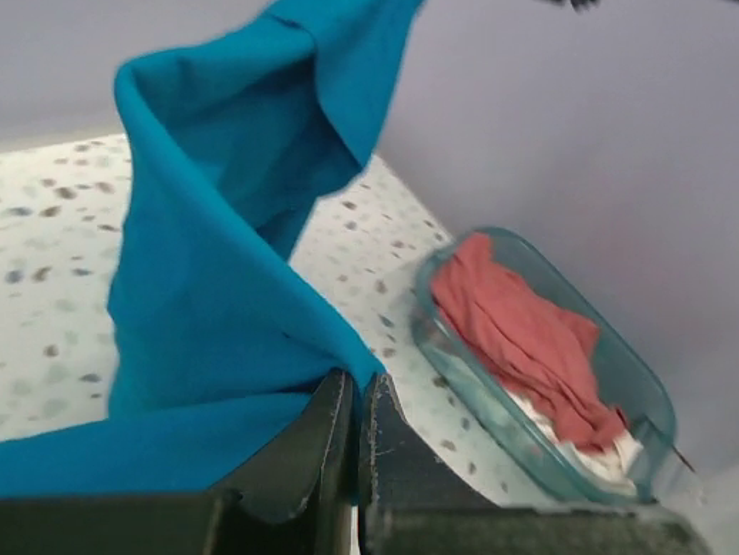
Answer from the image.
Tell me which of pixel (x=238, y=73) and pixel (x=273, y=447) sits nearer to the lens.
pixel (x=273, y=447)
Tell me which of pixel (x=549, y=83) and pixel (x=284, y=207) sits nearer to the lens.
pixel (x=284, y=207)
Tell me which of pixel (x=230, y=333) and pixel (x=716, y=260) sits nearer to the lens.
pixel (x=230, y=333)
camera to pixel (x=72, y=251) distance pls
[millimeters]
576 millimetres
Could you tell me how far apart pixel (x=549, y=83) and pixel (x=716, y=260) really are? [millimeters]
303 millimetres
